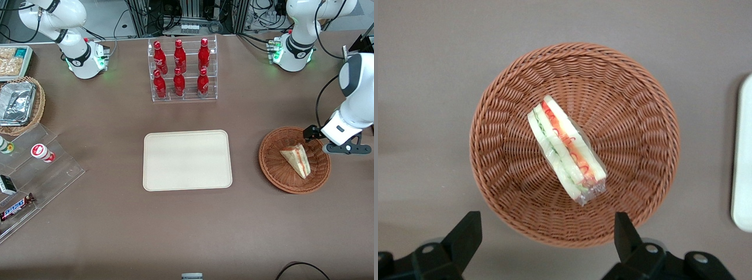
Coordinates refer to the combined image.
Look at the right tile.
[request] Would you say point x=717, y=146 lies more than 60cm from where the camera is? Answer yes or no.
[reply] No
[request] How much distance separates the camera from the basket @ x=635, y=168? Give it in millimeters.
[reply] The camera is 362mm from the basket @ x=635, y=168.
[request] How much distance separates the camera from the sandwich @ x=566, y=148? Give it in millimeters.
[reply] 268mm.
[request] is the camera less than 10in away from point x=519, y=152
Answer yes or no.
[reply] No
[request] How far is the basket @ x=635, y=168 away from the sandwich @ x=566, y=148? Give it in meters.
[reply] Looks like 0.149m.
